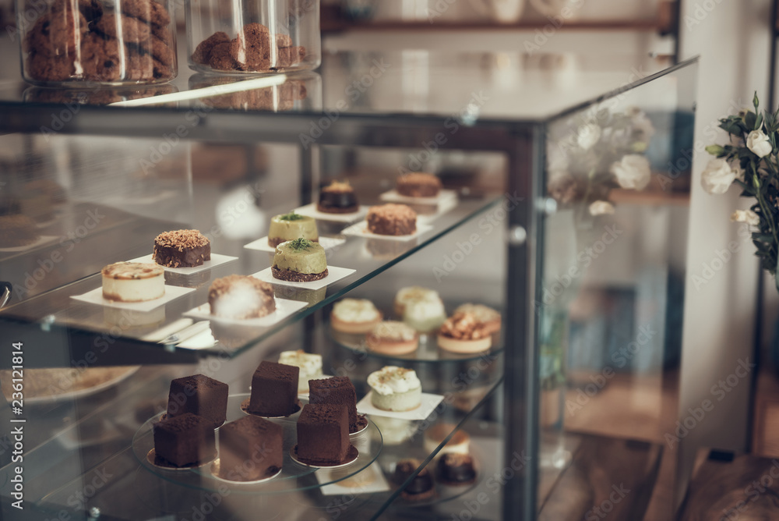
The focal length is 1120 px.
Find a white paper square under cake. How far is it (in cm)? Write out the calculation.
Location: (134, 305)
Edges: (70, 297), (193, 289)
Size in the image = √((193 - 70)² + (297 - 289)²) = 123 px
Actual size ≈ 13.3 cm
Distance from the camera = focal length × actual size / size in the image = 1120 × 13.3 / 123 = 121.1 cm
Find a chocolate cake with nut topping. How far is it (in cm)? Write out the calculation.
Location: (181, 249)
Edges: (154, 249), (210, 248)
Size in the image = √((210 - 154)² + (249 - 248)²) = 56 px
Actual size ≈ 6.5 cm
Distance from the camera = focal length × actual size / size in the image = 1120 × 6.5 / 56 = 130.0 cm
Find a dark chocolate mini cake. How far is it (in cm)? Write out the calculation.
Location: (250, 449)
Edges: (219, 470), (283, 427)
Size in the image = √((283 - 219)² + (470 - 427)²) = 77 px
Actual size ≈ 8.9 cm
Distance from the camera = focal length × actual size / size in the image = 1120 × 8.9 / 77 = 129.5 cm
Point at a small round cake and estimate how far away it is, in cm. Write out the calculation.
Location: (241, 298)
Edges: (208, 295), (275, 299)
Size in the image = √((275 - 208)² + (299 - 295)²) = 67 px
Actual size ≈ 6.9 cm
Distance from the camera = focal length × actual size / size in the image = 1120 × 6.9 / 67 = 115.3 cm
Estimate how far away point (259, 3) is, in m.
1.347
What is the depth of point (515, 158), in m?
1.072
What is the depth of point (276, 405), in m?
1.437
